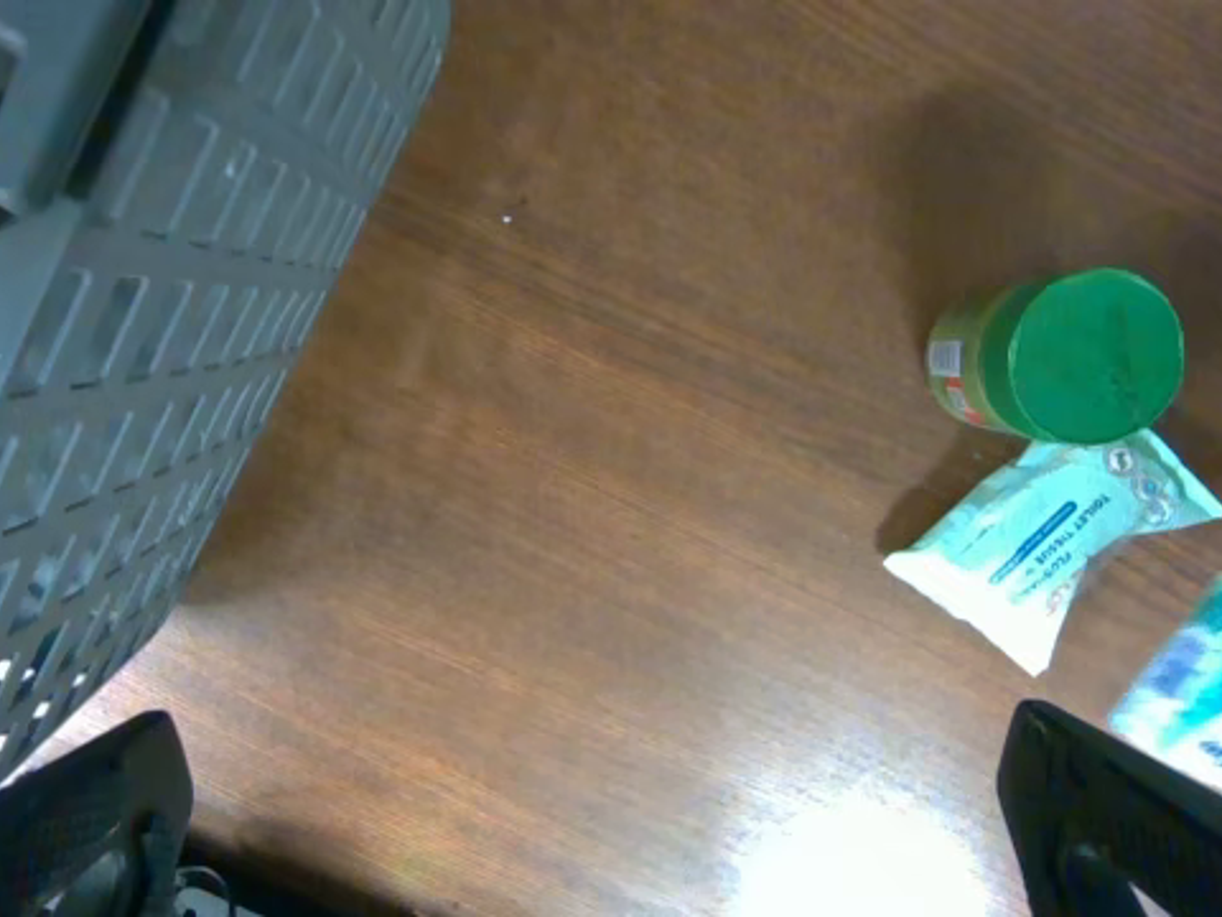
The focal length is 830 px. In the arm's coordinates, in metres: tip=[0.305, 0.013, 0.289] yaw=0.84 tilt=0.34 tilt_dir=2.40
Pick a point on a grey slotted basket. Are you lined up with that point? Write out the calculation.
Grey slotted basket: pixel (108, 327)
Where the gripper would land: (599, 461)
Gap right in the picture ≈ -0.109 m
Gap up in the picture ≈ 0.053 m
Picture right, in the arm's axes = (cos(yaw), sin(yaw)) = (cos(0.84), sin(0.84)) = (0.667, 0.745)
Picture up, in the arm's axes = (-sin(yaw), cos(yaw)) = (-0.745, 0.667)
Move = gap right · picture right + gap up · picture up = -0.109 · (0.667, 0.745) + 0.053 · (-0.745, 0.667) = (-0.112, -0.046) m
Goal = tip + move = (0.305, 0.013) + (-0.112, -0.046) = (0.193, -0.033) m
Length of the move = √((-0.112)² + (-0.046)²) = 0.121 m
Lined up (within 0.02 m)? 0.121 ≥ 0.02, so no
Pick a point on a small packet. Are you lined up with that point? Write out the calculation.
Small packet: pixel (996, 564)
Where the gripper would land: (599, 461)
Gap right in the picture ≈ 0.176 m
Gap up in the picture ≈ -0.041 m
Picture right, in the arm's axes = (cos(yaw), sin(yaw)) = (cos(0.84), sin(0.84)) = (0.667, 0.745)
Picture up, in the arm's axes = (-sin(yaw), cos(yaw)) = (-0.745, 0.667)
Move = gap right · picture right + gap up · picture up = 0.176 · (0.667, 0.745) + (-0.041) · (-0.745, 0.667) = (0.148, 0.104) m
Goal = tip + move = (0.305, 0.013) + (0.148, 0.104) = (0.453, 0.117) m
Length of the move = √(0.148² + 0.104²) = 0.181 m
Lined up (within 0.02 m)? 0.181 ≥ 0.02, so no
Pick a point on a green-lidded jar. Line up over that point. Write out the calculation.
Green-lidded jar: pixel (1060, 355)
Where the gripper would land: (599, 461)
Gap right in the picture ≈ 0.171 m
Gap up in the picture ≈ 0.049 m
Picture right, in the arm's axes = (cos(yaw), sin(yaw)) = (cos(0.84), sin(0.84)) = (0.667, 0.745)
Picture up, in the arm's axes = (-sin(yaw), cos(yaw)) = (-0.745, 0.667)
Move = gap right · picture right + gap up · picture up = 0.171 · (0.667, 0.745) + 0.049 · (-0.745, 0.667) = (0.078, 0.160) m
Goal = tip + move = (0.305, 0.013) + (0.078, 0.160) = (0.383, 0.173) m
Length of the move = √(0.078² + 0.160²) = 0.178 m
Lined up to begin with (within 0.02 m)? 0.178 ≥ 0.02, so no
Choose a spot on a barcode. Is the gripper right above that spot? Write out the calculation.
Barcode: pixel (945, 347)
Where the gripper would land: (599, 461)
Gap right in the picture ≈ 0.151 m
Gap up in the picture ≈ 0.053 m
Picture right, in the arm's axes = (cos(yaw), sin(yaw)) = (cos(0.84), sin(0.84)) = (0.667, 0.745)
Picture up, in the arm's axes = (-sin(yaw), cos(yaw)) = (-0.745, 0.667)
Move = gap right · picture right + gap up · picture up = 0.151 · (0.667, 0.745) + 0.053 · (-0.745, 0.667) = (0.061, 0.148) m
Goal = tip + move = (0.305, 0.013) + (0.061, 0.148) = (0.366, 0.161) m
Length of the move = √(0.061² + 0.148²) = 0.160 m
Lined up (within 0.02 m)? 0.160 ≥ 0.02, so no
